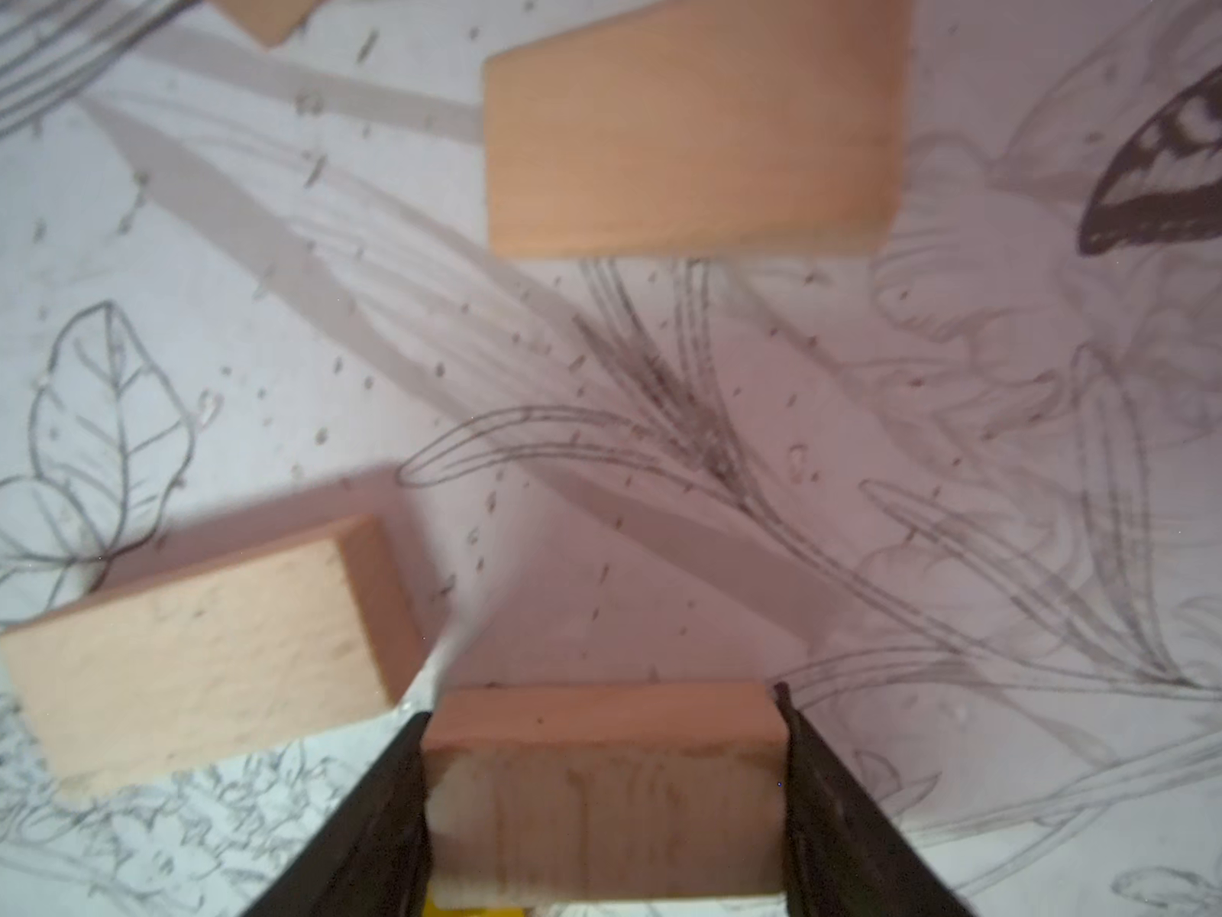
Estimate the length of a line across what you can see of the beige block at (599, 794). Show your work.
Actual size ≈ 5.7 cm
Endpoints: (427, 799), (782, 790)
Size in pixels = √((782 - 427)² + (799 - 790)²) = 355 px
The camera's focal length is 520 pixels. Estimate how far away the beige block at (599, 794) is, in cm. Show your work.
Distance = focal length × actual size / size in pixels = 520 × 5.7 / 355 = 8.3 cm
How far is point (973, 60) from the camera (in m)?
0.08
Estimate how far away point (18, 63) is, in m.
0.08
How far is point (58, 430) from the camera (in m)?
0.09
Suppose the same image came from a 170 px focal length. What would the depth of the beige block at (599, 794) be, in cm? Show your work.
Distance = focal length × actual size / size in pixels = 170 × 5.7 / 355 = 2.7 cm
